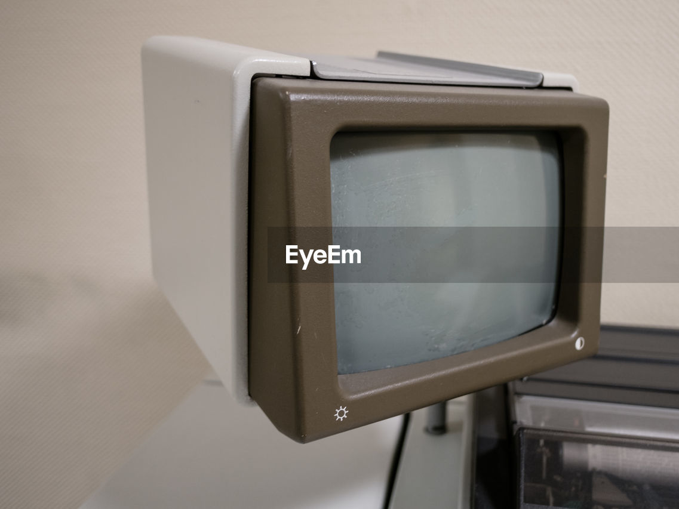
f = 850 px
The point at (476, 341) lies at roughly 62.5 centimetres from the camera.
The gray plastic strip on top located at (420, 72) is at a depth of 59.0 centimetres.
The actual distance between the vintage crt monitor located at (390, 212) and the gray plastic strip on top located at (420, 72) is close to 10.4 centimetres.
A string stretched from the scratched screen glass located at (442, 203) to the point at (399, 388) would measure 13.1 centimetres.
